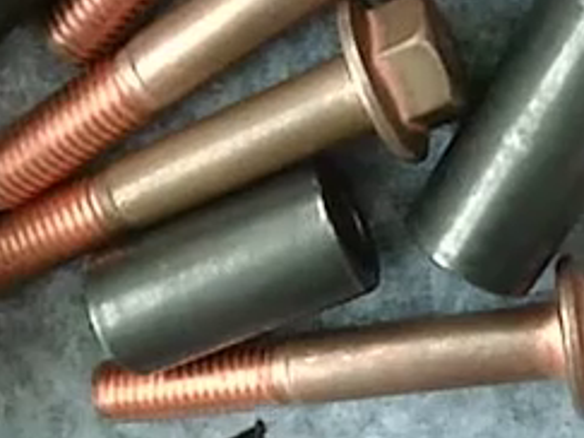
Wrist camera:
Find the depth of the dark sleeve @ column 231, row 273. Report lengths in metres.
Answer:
0.132m
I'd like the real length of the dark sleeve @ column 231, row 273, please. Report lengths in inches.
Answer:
1.4in
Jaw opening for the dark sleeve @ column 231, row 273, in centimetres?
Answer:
1.7cm
